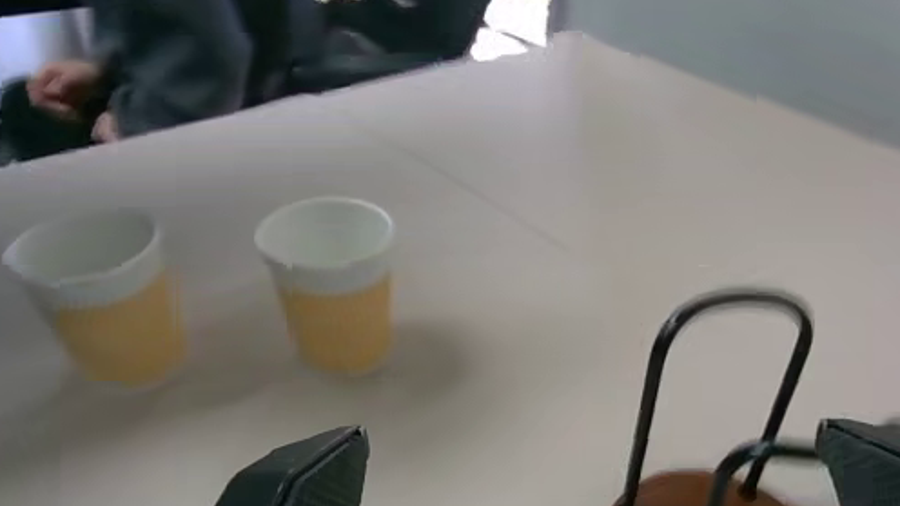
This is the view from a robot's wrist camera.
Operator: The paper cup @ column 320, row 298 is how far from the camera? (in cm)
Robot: 38 cm
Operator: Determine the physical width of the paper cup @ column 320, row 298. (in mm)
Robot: 59 mm
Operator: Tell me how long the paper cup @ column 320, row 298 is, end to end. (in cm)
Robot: 10 cm
